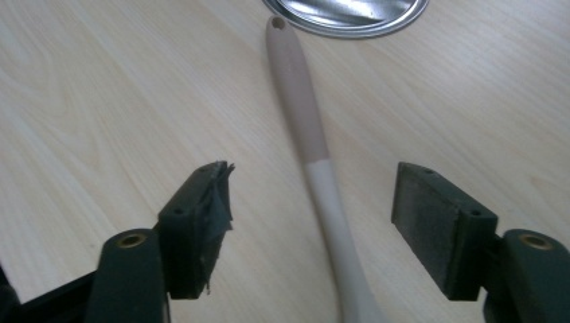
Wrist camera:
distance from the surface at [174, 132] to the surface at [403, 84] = 161 millimeters
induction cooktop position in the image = not found
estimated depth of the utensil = 187 millimeters
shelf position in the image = no shelf in this image
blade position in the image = not found
